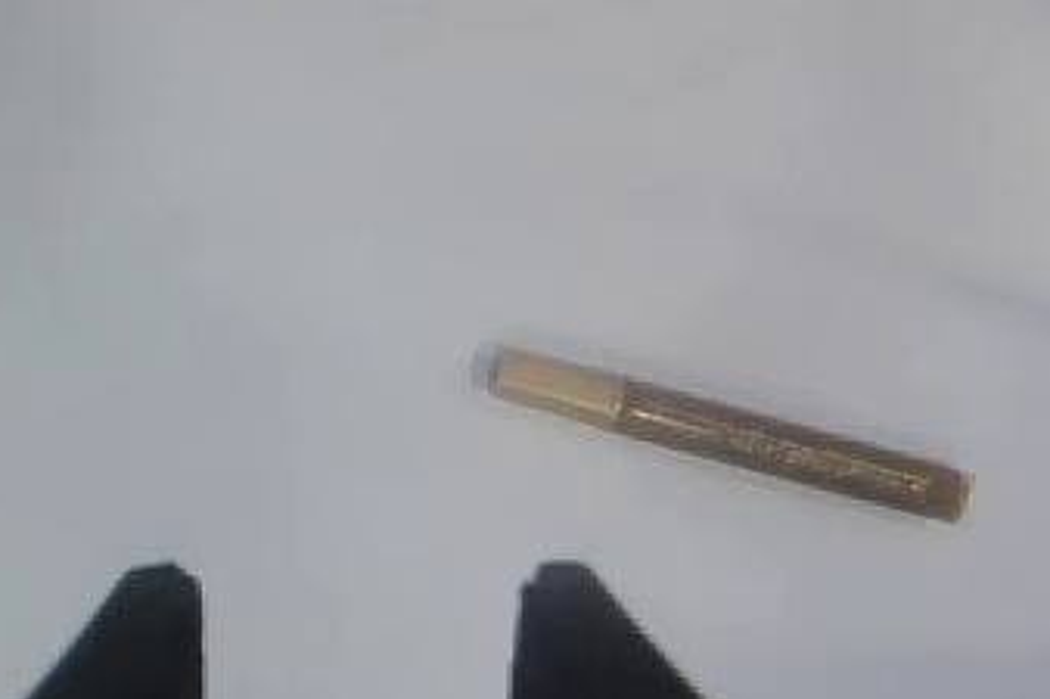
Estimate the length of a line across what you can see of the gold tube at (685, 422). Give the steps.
Real size ~ 12.8 cm
Edges: (489, 368), (968, 501)
Size in pixels = sqrt((968 - 489)**2 + (501 - 368)**2) = 497 px
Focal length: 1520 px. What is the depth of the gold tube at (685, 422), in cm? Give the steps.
Depth = focal length * real size / size in pixels = 1520 * 12.8 / 497 = 39.1 cm
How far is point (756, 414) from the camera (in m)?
0.393
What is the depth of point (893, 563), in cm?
40.2
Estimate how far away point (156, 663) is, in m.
0.099
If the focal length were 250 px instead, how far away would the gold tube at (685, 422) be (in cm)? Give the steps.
Depth = focal length * real size / size in pixels = 250 * 12.8 / 497 = 6.4 cm
